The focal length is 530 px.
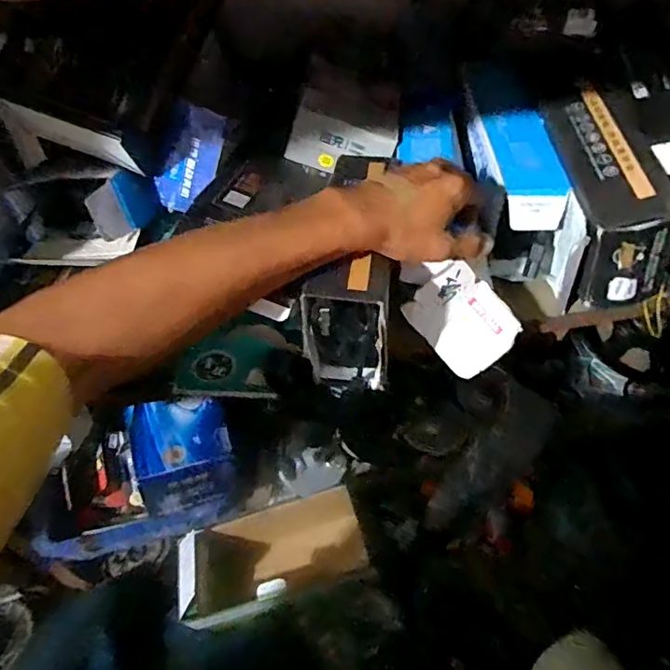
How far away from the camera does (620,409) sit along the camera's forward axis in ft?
3.15

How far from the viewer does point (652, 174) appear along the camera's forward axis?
0.50 m

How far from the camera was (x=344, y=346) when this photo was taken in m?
0.48

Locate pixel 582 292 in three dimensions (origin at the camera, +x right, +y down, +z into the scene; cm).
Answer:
(25.6, -4.4, 54.6)

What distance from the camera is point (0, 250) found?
507 mm

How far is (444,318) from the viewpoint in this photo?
1.773 feet

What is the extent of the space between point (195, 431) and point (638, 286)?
50.9cm

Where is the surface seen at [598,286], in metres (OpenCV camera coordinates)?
(0.264, -0.049, 0.530)

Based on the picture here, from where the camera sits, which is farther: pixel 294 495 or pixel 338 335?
pixel 294 495

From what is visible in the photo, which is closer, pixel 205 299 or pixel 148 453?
pixel 205 299

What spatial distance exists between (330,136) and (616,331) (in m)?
0.68

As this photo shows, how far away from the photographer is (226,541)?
811 mm

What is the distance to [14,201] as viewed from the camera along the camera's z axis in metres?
0.52

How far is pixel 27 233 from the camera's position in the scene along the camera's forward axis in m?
0.54

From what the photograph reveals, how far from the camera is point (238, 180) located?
523 millimetres

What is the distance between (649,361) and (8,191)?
1.00 m

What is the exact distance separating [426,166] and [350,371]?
0.20 meters

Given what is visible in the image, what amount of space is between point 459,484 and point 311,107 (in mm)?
618

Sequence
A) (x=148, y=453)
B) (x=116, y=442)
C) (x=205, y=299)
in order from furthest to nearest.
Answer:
(x=116, y=442)
(x=148, y=453)
(x=205, y=299)

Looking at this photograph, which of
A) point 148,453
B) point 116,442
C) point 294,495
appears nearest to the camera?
point 148,453

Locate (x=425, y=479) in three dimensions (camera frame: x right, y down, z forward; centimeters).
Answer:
(14.8, 23.5, 86.5)

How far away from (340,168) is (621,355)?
0.69m
